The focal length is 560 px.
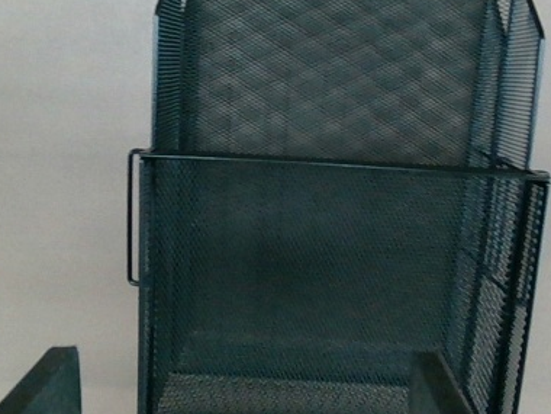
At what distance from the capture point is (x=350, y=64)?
460 mm

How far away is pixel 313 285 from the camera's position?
50.2 centimetres

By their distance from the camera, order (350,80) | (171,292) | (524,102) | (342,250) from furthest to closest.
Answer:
(342,250) → (350,80) → (171,292) → (524,102)

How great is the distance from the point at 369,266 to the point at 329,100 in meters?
0.15

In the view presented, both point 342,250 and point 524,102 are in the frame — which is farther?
point 342,250

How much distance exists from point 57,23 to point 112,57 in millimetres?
53

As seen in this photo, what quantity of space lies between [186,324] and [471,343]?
23.8 cm

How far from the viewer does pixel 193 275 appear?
500 millimetres

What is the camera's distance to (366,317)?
509 millimetres

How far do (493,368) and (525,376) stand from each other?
6.53 inches

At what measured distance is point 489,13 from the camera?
1.468 feet

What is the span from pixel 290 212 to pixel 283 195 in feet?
0.05

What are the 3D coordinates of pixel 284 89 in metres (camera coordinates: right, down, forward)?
(0.008, -0.099, 0.466)

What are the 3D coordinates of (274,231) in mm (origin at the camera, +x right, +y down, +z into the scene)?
(0, 21, 490)

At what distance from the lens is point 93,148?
0.49 m

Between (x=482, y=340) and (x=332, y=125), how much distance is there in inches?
8.05

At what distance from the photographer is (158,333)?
1.344 feet

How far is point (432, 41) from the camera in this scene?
0.45m

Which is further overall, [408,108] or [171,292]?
[408,108]

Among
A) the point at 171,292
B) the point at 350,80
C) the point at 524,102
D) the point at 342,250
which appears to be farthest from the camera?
the point at 342,250

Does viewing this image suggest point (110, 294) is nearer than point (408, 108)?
No

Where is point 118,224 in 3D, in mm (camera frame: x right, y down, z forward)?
(-139, 15, 502)

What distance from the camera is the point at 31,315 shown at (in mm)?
525
